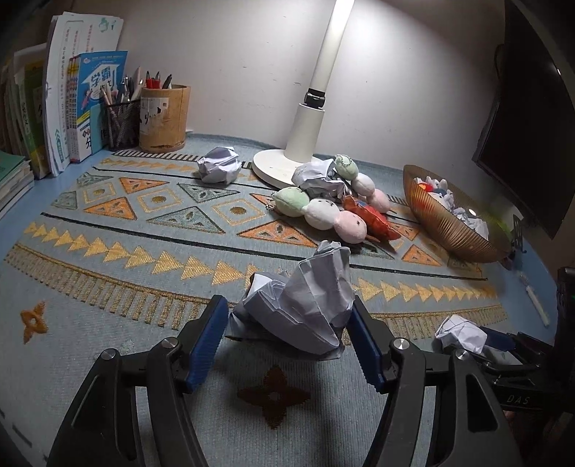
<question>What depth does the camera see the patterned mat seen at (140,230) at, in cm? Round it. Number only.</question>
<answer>19</answer>
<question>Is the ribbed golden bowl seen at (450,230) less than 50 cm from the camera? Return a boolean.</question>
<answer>true</answer>
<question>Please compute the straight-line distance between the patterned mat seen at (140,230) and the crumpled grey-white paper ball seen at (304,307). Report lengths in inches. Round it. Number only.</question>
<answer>7</answer>
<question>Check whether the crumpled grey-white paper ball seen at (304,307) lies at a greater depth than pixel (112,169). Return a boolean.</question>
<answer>false</answer>
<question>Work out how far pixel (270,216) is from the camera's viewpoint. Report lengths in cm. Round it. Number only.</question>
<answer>26</answer>
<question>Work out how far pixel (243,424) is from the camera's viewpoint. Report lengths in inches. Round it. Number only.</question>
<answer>4</answer>
